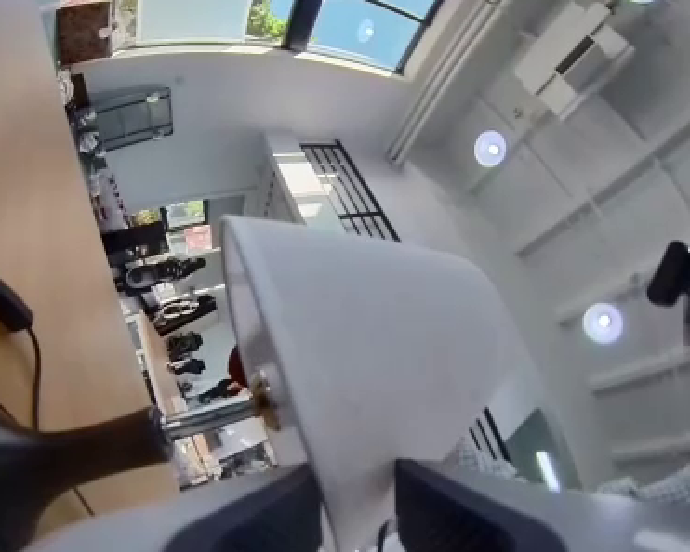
How far away does the point at (300, 207) sit from the point where this was shot? Roughly is fine. Don't use digits.

Three hundred thirty-one centimetres

What's the camera's distance to the shade located at (365, 378)? Roughly is fine. Don't use digits.

Ten centimetres

What's the depth to the point at (341, 203)? Roughly is fine. Don't use digits.

Three hundred eighty-seven centimetres

